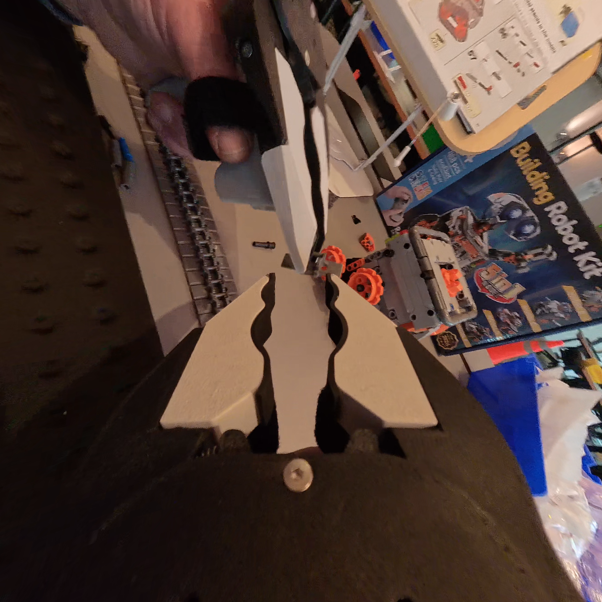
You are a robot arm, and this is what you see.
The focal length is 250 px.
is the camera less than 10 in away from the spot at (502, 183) No.
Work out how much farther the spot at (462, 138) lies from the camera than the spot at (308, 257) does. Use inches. 7.1 in.
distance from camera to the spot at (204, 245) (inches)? 8.5 in.
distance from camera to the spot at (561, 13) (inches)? 12.4 in.
